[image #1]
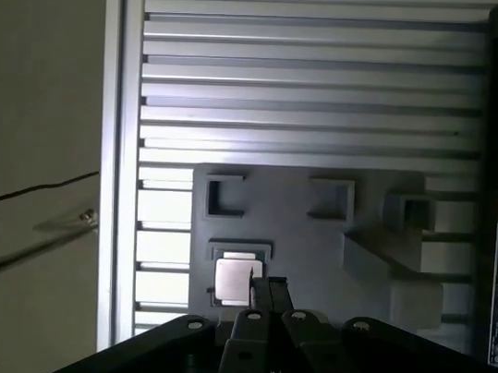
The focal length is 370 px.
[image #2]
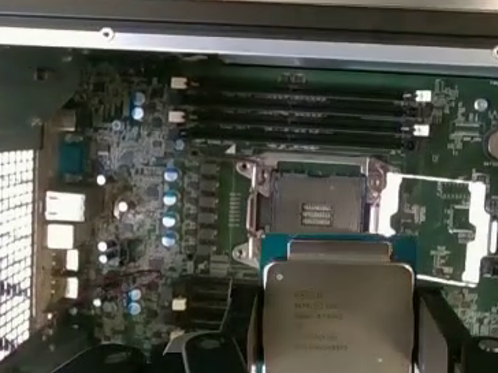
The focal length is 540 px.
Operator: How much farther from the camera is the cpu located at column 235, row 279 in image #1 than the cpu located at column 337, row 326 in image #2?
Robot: 17.3 cm
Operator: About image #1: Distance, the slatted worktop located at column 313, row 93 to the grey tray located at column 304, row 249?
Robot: 14.8 cm
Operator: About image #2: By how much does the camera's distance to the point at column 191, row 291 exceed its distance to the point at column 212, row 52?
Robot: 15.8 cm
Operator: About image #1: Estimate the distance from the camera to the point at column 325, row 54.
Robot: 34.2 cm
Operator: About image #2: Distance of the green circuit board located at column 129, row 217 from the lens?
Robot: 35.6 cm
